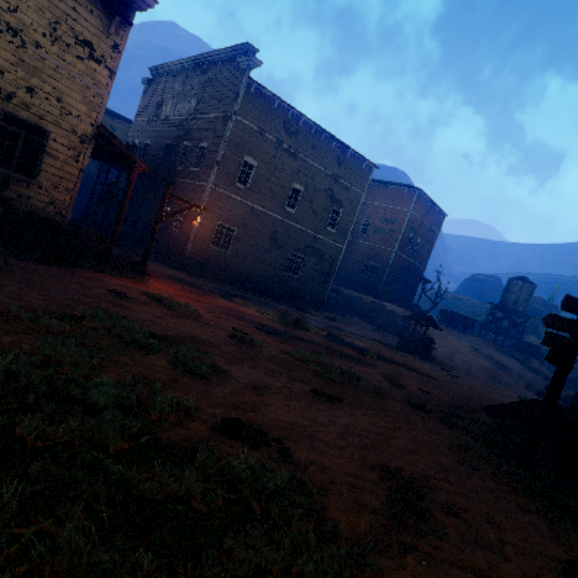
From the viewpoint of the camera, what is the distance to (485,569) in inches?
157

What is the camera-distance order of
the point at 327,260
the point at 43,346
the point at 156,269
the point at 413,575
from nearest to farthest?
the point at 413,575, the point at 43,346, the point at 156,269, the point at 327,260

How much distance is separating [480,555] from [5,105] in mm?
13420

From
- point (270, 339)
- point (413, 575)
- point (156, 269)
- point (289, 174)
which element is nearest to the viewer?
point (413, 575)

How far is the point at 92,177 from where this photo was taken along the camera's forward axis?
44.6 m

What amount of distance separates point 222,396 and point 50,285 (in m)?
5.40

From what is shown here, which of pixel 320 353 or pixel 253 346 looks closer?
pixel 253 346

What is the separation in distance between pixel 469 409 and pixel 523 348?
38.3 metres

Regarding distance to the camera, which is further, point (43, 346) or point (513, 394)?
point (513, 394)

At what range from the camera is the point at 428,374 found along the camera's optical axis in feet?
60.0

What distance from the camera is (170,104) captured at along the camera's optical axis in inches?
1251

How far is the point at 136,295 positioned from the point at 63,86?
6.10m

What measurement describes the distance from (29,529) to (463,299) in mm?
69910

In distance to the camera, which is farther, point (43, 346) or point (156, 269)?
point (156, 269)

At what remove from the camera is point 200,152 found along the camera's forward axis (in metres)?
27.6

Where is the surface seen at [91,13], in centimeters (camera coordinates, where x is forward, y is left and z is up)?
(1268, 542, 748)

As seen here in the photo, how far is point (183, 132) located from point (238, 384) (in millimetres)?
25656

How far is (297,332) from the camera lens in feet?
55.5

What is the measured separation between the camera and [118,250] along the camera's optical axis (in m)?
24.7

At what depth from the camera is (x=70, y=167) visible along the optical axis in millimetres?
13513

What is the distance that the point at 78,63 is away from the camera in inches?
503

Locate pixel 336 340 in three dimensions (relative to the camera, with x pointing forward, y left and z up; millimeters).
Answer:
(18265, -1788, -2032)

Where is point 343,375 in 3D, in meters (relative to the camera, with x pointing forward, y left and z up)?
(11.42, -1.30, -2.13)
